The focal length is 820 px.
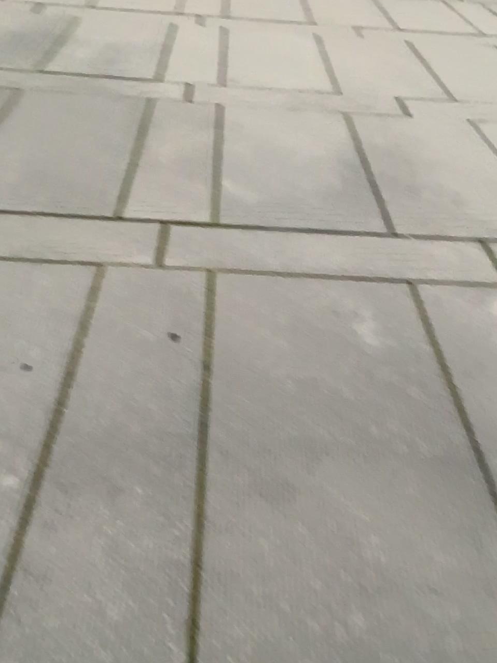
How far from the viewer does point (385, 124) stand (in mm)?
4788

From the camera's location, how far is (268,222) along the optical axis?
3445 millimetres

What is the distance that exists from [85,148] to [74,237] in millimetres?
1052

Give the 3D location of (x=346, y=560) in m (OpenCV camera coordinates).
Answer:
(0.22, 0.52, 1.87)

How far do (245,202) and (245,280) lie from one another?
74 cm

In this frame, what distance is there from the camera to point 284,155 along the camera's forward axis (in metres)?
4.21

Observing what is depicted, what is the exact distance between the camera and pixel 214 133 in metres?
4.44

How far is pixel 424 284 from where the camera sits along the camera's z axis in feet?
10.1

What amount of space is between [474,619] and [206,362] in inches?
43.2

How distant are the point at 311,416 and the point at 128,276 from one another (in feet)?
3.16

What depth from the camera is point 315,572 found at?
1.84 metres

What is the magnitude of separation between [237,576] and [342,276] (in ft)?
4.91

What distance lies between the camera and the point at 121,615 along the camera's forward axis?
170 centimetres

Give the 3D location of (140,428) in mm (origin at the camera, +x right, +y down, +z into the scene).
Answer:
(-290, 260, 2223)

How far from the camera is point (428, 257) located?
3271 mm

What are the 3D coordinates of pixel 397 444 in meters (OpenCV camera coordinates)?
(0.41, 0.31, 2.25)

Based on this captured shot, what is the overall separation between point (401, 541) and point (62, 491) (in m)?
0.81

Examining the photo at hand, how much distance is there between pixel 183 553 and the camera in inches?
73.1
